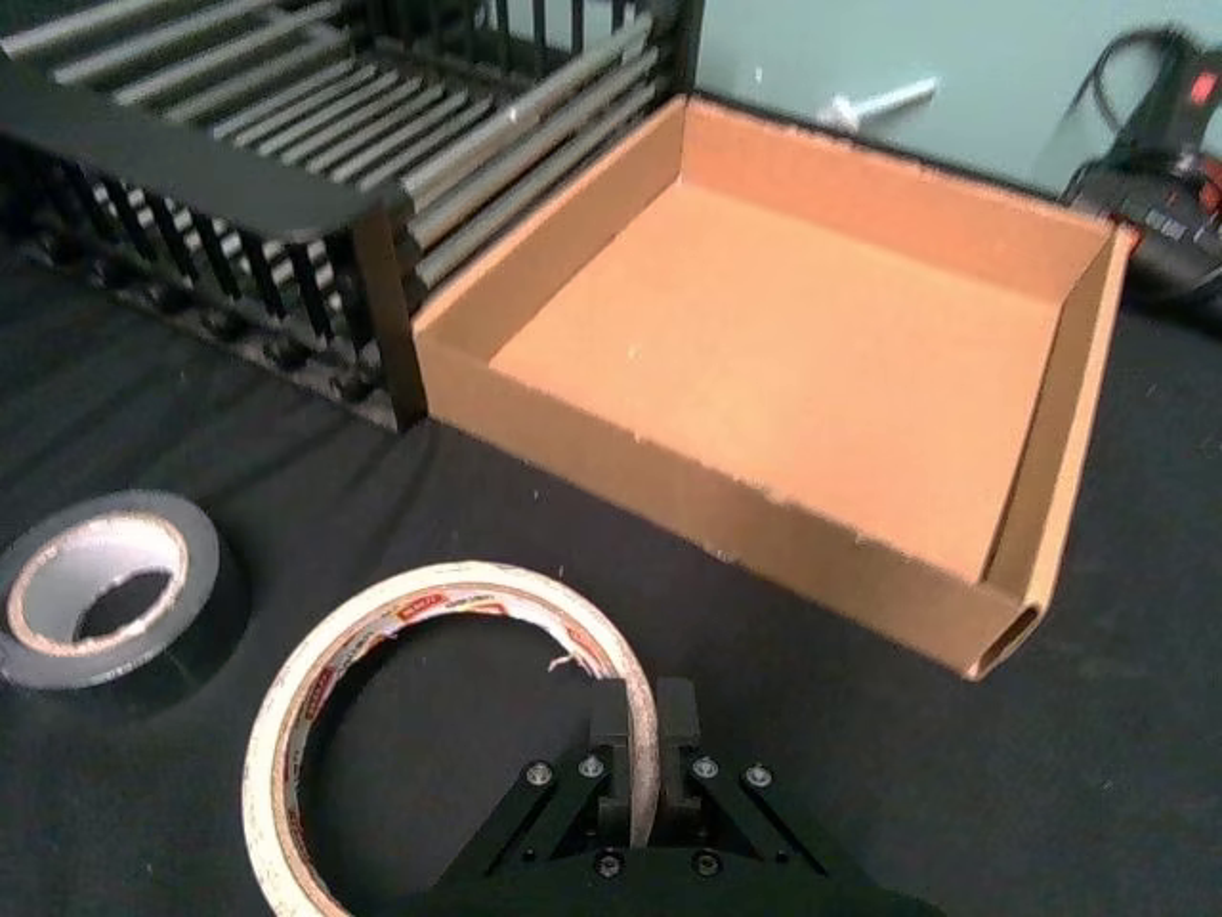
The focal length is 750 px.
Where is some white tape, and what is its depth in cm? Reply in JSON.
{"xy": [426, 593], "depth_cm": 19.4}
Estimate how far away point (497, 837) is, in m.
0.138
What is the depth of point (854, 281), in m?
0.329
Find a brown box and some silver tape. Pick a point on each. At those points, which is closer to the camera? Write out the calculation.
Brown box: pixel (816, 352), depth ≈ 29.8 cm
Silver tape: pixel (83, 553), depth ≈ 20.9 cm
Comparison: 20.9 < 29.8
Answer: silver tape
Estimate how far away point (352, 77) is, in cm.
41.8
